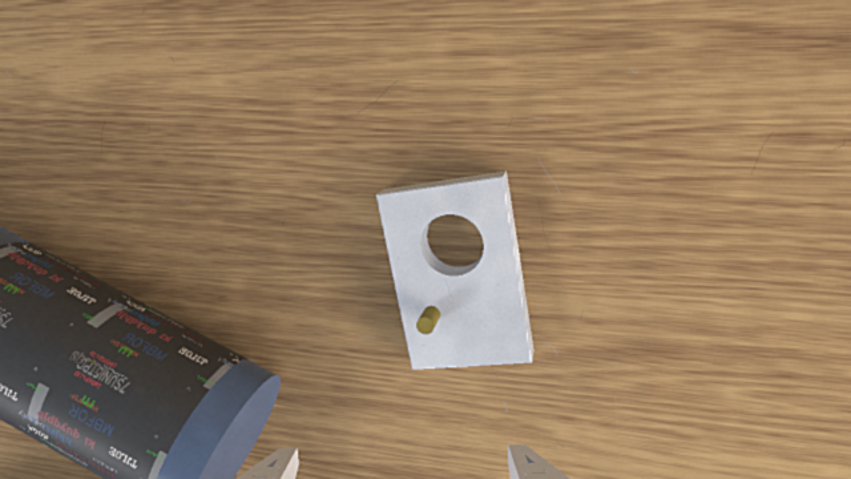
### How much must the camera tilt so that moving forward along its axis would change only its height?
21 degrees

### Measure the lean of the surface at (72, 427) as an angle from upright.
85 degrees

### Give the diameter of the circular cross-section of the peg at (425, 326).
7 millimeters

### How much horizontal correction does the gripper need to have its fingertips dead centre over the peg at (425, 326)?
12 millimeters

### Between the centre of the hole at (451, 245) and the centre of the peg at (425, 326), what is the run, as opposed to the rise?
31 millimeters

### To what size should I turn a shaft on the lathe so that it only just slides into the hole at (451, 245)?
25 millimeters

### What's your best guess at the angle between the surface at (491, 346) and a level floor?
0 degrees

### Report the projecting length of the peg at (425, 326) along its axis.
12 millimeters

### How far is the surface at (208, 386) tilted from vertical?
20 degrees

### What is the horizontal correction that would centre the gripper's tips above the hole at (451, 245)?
33 millimeters

